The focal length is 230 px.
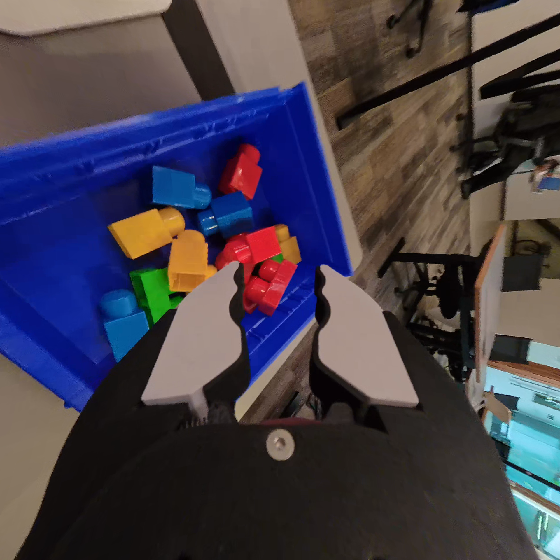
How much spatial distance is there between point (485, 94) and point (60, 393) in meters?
1.708

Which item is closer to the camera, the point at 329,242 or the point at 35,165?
the point at 35,165

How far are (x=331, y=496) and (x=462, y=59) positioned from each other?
72.98 inches

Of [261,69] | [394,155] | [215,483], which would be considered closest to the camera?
[215,483]

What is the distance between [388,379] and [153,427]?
0.063m

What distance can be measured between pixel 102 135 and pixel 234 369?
0.146 m

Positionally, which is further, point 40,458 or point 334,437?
point 40,458

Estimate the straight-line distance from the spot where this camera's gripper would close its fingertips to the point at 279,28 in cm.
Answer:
35.6

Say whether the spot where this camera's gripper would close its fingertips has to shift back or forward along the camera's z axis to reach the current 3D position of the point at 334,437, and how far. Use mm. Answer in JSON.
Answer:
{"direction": "back", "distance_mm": 94}

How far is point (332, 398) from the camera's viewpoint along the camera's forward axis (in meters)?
0.072

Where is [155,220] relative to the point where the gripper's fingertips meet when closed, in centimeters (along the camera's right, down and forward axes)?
(-11.2, -4.5, 6.5)

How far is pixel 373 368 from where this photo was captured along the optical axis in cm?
7.1

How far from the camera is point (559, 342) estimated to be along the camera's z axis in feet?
15.143

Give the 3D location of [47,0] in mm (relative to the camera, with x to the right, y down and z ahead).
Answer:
(-171, -205, 172)

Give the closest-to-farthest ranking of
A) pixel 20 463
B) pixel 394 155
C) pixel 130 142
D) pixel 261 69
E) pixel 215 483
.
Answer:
pixel 215 483
pixel 130 142
pixel 20 463
pixel 261 69
pixel 394 155

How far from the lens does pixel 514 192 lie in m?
4.273

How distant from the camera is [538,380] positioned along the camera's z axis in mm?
2966

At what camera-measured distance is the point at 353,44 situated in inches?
60.39

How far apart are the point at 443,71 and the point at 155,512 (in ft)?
6.160

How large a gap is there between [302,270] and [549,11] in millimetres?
4288

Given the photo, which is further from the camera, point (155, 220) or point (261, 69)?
point (261, 69)

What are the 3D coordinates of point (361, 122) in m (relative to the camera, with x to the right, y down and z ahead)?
(0.590, -1.147, 1.707)

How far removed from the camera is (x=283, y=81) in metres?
0.319

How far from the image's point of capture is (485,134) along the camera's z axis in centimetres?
326.6

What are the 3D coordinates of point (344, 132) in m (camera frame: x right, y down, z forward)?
(0.441, -1.004, 1.597)

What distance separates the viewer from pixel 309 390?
5.601ft

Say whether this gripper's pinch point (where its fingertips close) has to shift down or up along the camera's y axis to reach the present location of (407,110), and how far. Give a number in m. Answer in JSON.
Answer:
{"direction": "up", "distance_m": 1.533}
